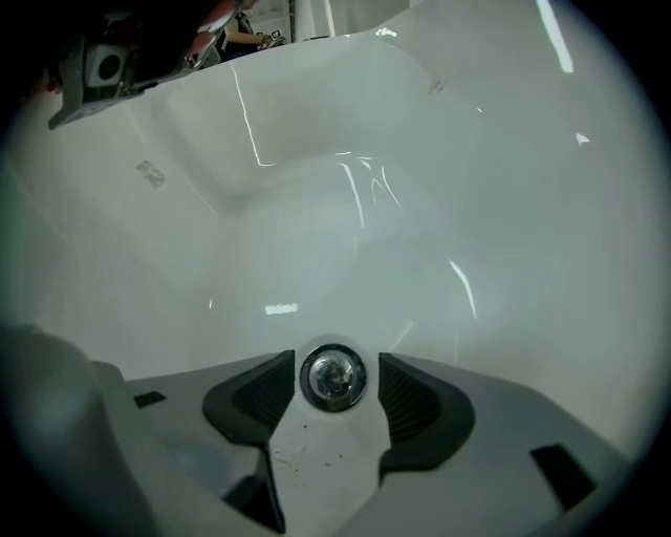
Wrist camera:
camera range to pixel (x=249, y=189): 0.361 metres
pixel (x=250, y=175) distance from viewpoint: 0.382 metres
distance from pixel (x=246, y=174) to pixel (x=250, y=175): 0.009 metres
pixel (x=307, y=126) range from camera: 0.398 metres
